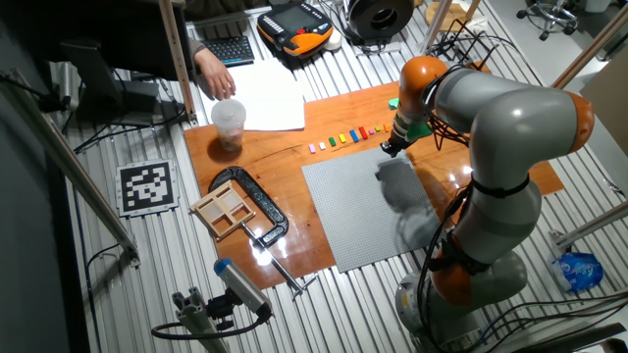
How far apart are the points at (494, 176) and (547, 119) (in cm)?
12.8
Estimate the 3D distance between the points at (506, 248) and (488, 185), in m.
0.156
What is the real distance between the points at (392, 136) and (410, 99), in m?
0.231
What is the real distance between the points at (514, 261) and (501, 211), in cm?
21.8
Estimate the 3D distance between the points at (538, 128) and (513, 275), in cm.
38.7
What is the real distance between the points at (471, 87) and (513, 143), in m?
0.209
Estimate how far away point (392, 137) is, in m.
1.360
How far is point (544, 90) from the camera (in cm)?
77.0
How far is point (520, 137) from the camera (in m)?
0.738
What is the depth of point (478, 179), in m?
0.843
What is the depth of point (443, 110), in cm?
97.0
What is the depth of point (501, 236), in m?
0.874
